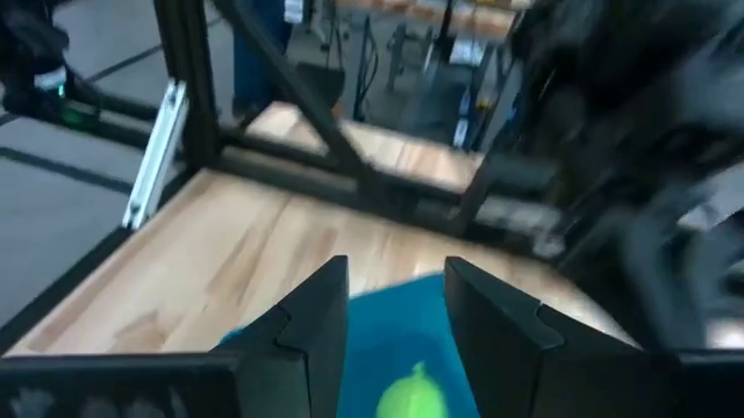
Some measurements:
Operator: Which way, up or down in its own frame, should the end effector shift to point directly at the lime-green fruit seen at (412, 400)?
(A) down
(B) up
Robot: A
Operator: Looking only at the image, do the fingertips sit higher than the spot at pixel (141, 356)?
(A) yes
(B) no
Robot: A
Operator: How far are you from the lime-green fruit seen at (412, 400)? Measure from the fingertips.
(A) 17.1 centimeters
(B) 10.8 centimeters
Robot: A
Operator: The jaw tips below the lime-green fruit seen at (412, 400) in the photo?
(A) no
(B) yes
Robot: A
